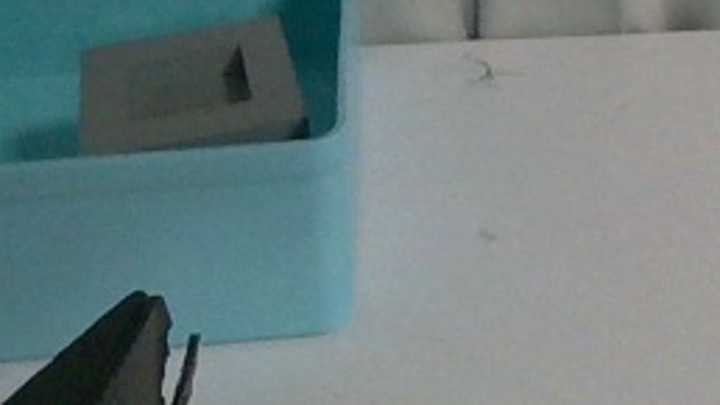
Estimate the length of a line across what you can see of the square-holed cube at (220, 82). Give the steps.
Physical span ~ 9.0 cm
Edges: (83, 93), (295, 77)
Span in the image = sqrt((295 - 83)**2 + (93 - 77)**2) = 213 px
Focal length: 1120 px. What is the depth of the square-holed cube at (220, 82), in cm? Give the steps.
Depth = focal length * physical span / span in the image = 1120 * 9.0 / 213 = 47.3 cm
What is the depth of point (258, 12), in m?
0.62
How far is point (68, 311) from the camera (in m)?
0.44
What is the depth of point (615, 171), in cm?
55.0
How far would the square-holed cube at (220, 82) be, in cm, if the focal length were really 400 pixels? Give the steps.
Depth = focal length * physical span / span in the image = 400 * 9.0 / 213 = 16.9 cm
